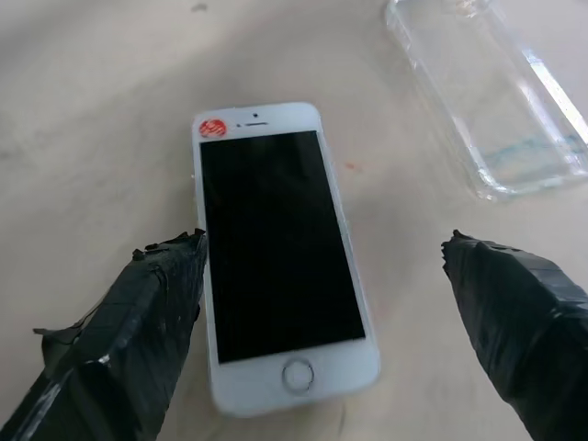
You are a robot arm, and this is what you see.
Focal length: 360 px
### What's the range from the camera to the spot at pixel (154, 188), in cm?
14.2 centimetres.

### Who is nearer to the camera, the spot at pixel (359, 29) or the spot at pixel (212, 232)?
The spot at pixel (212, 232).

### Now find how far the spot at pixel (212, 232) is from the spot at pixel (359, 29). Measure in cm.
13.6 centimetres.

### Find the distance between the spot at pixel (287, 104) and the camera. Measure in cm.
15.1 centimetres.

### closer one? the spot at pixel (379, 390) / the spot at pixel (26, 170)
The spot at pixel (379, 390).

### what's the real distance the spot at pixel (379, 390) to the spot at pixel (154, 188)
Measure in cm.
10.8 centimetres.

### how far away is the spot at pixel (253, 163) from the spot at pixel (287, 104)
Measure in cm.
3.3 centimetres.

